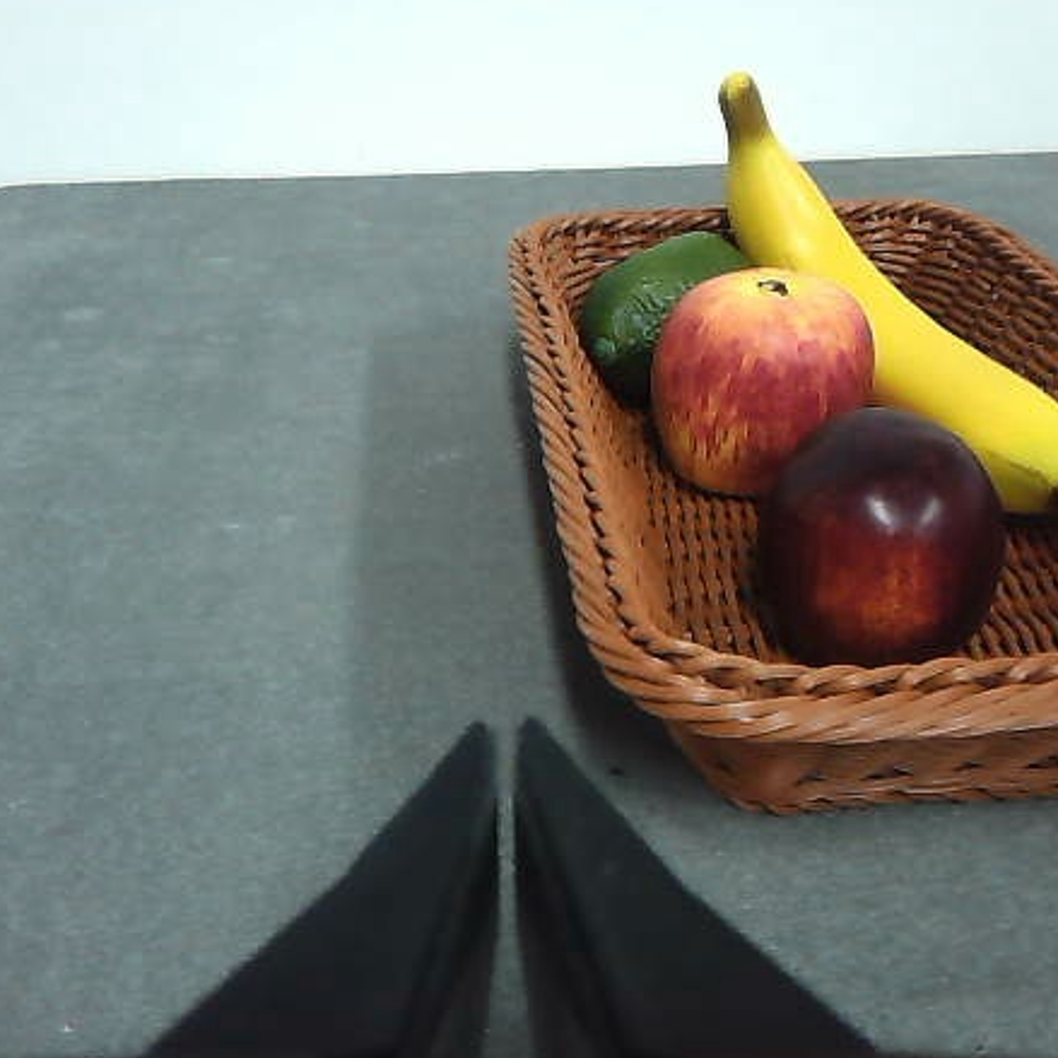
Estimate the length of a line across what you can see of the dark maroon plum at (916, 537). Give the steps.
Actual size ≈ 6.1 cm
Endpoints: (757, 537), (1003, 537)
Apparent size = 1003 - 757 = 246 px
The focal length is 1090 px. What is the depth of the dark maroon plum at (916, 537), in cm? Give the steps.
Depth = focal length * actual size / apparent size = 1090 * 6.1 / 246 = 27.0 cm
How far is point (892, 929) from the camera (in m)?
0.24
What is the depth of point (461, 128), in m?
0.69
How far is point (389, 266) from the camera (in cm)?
56.9
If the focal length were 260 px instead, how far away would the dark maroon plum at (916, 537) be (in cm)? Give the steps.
Depth = focal length * actual size / apparent size = 260 * 6.1 / 246 = 6.4 cm
